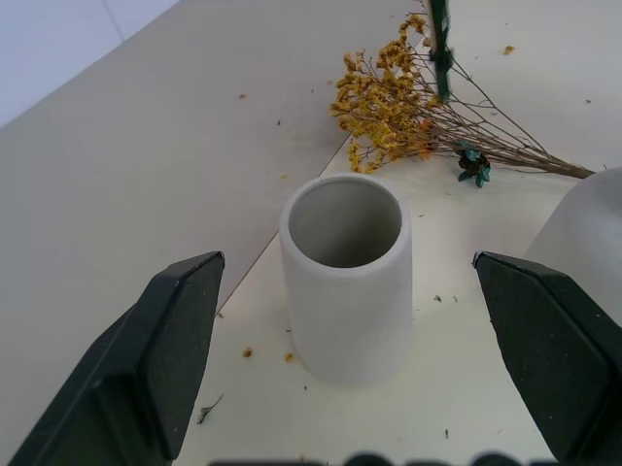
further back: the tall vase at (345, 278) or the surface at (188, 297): the tall vase at (345, 278)
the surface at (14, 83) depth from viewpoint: 45 centimetres
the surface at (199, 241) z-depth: 34 centimetres
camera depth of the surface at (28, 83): 46 centimetres
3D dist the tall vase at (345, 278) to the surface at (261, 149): 26 centimetres
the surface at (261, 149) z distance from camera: 39 centimetres
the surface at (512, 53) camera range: 43 centimetres
